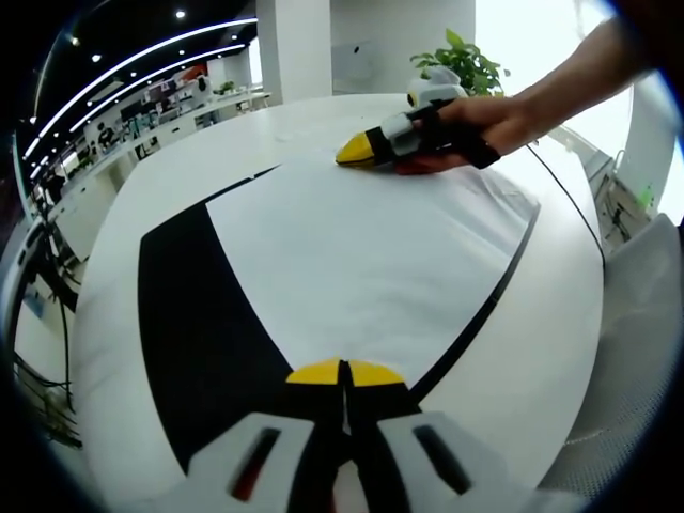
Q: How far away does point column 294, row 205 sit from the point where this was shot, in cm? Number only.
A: 22.6
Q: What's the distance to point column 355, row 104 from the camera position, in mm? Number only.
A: 718
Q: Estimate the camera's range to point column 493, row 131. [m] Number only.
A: 0.170
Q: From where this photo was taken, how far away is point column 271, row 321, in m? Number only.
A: 0.139
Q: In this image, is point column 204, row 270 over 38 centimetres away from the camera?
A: No
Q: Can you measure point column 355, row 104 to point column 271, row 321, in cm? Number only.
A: 85.6
